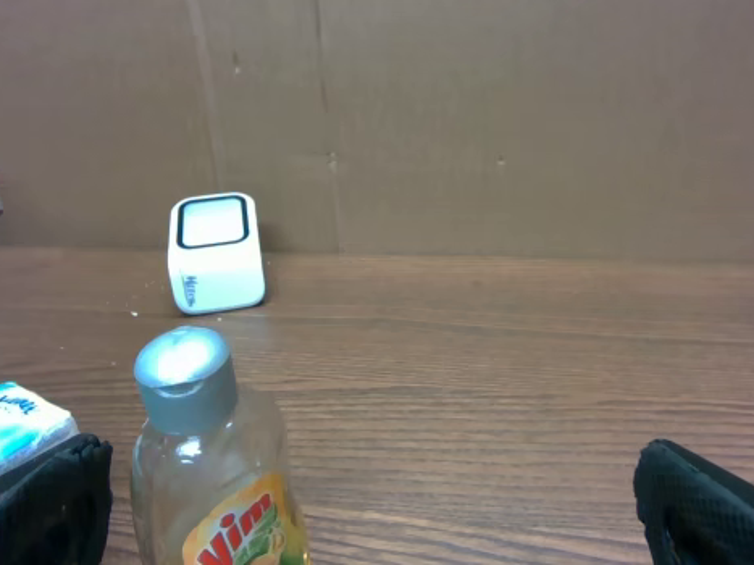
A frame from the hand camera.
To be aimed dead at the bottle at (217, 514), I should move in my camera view down.
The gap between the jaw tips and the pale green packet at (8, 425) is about 205 millimeters.
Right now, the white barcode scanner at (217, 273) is 448 millimeters from the gripper tips.
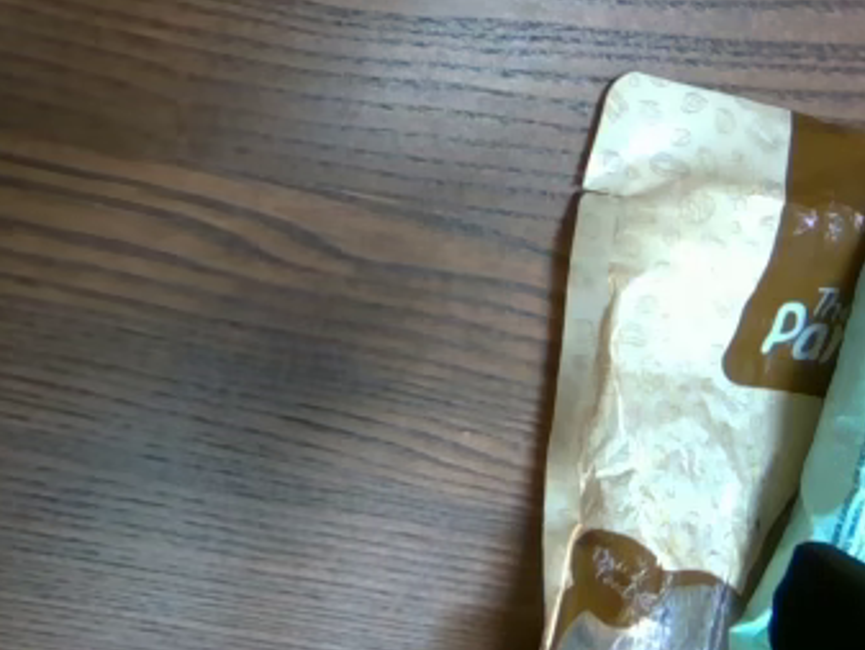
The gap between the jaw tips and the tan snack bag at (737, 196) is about 140 millimeters.
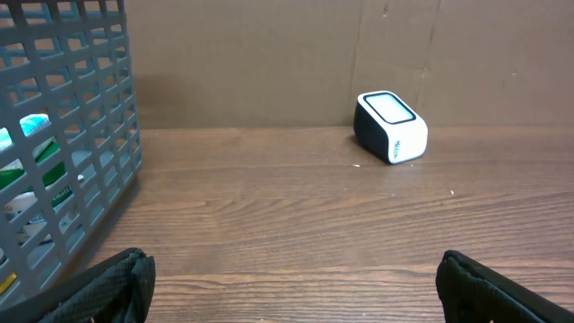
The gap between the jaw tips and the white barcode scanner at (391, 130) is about 417 millimeters.
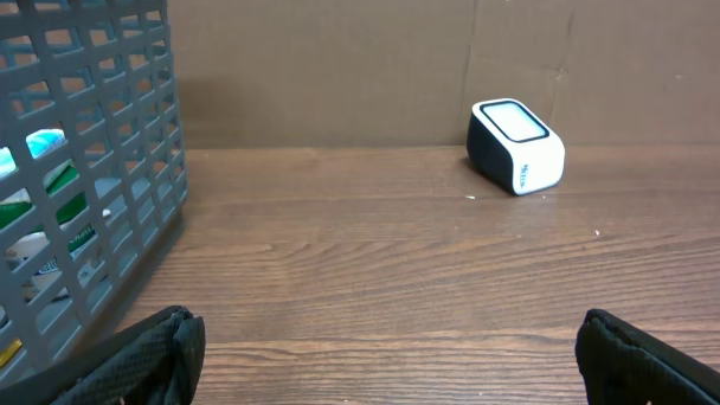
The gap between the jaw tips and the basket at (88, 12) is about 267 millimeters.
